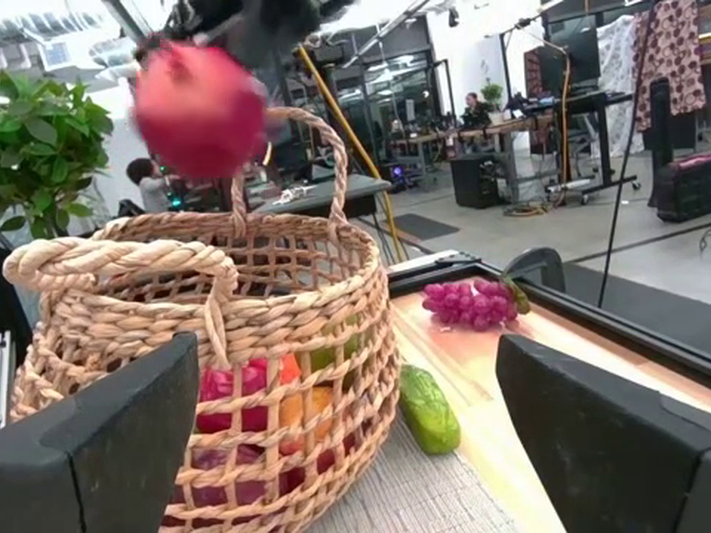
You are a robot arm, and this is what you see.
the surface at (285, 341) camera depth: 9.9 in.
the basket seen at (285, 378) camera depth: 10.4 in.
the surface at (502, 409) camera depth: 17.6 in.
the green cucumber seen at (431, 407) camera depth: 16.1 in.
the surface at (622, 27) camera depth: 172.6 in.
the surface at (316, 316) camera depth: 10.3 in.
